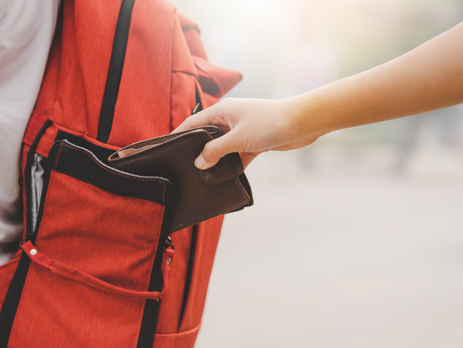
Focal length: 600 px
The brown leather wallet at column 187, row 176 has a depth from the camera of nineteen inches.
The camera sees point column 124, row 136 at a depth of nineteen inches.
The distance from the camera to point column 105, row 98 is nineteen inches.
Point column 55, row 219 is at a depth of nineteen inches.
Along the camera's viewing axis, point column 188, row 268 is twenty inches out.
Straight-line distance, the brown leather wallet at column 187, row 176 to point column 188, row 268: four inches.
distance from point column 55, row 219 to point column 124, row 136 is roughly three inches
